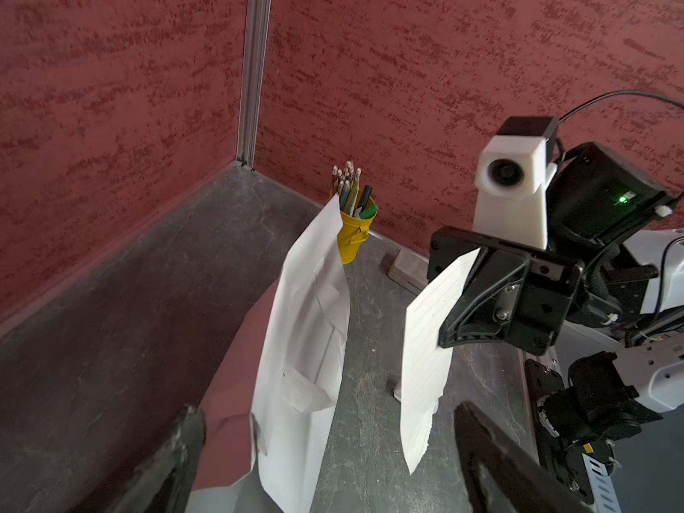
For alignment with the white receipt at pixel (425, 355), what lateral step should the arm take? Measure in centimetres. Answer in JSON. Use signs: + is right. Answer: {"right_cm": 6}
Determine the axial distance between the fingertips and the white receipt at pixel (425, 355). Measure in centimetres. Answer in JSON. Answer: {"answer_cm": 6}
